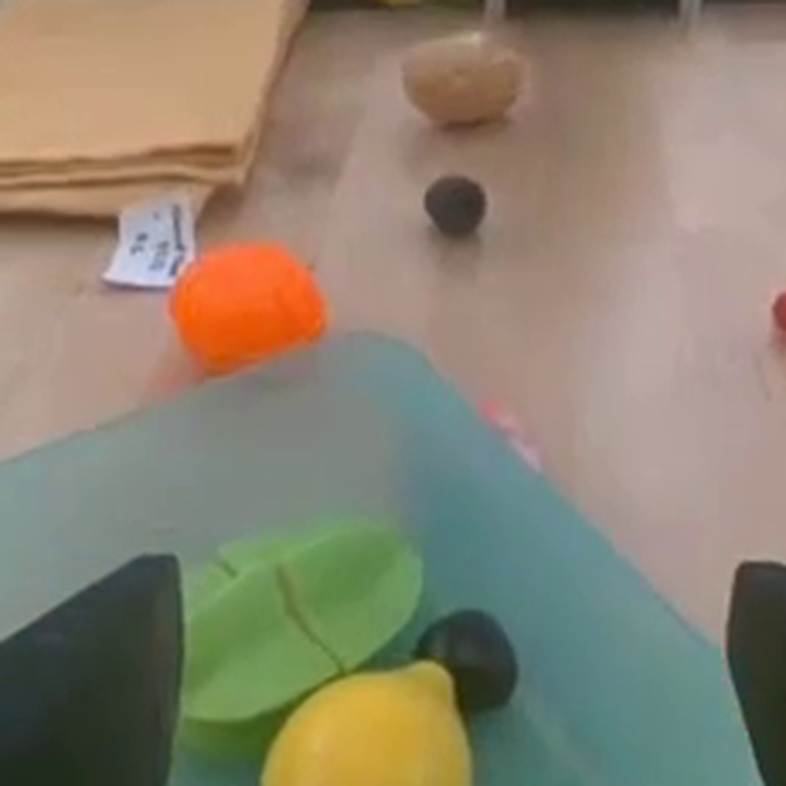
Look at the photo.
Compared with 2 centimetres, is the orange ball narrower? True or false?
False.

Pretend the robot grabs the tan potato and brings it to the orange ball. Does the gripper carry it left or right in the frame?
Left.

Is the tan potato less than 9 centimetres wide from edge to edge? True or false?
True.

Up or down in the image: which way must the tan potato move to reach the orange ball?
Down.

